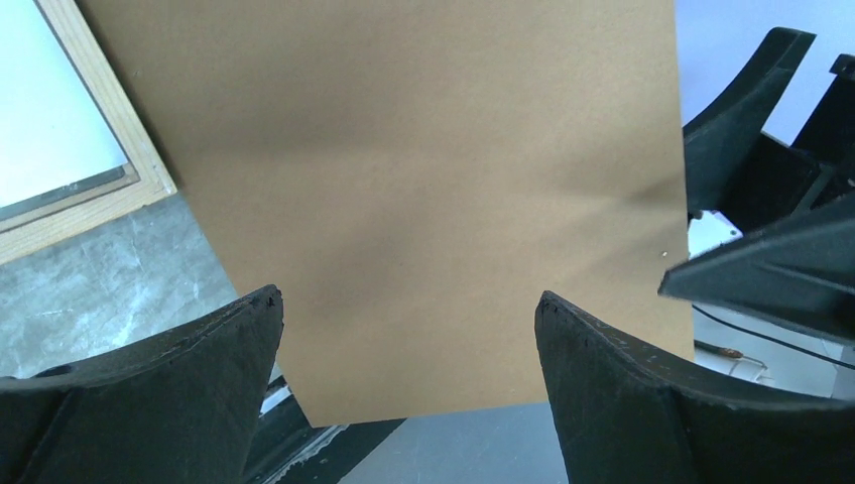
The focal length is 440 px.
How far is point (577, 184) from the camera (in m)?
0.238
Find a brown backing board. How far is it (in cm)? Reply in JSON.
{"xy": [422, 148], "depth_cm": 24.4}
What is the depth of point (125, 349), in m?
0.090
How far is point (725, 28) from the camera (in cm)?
56.4
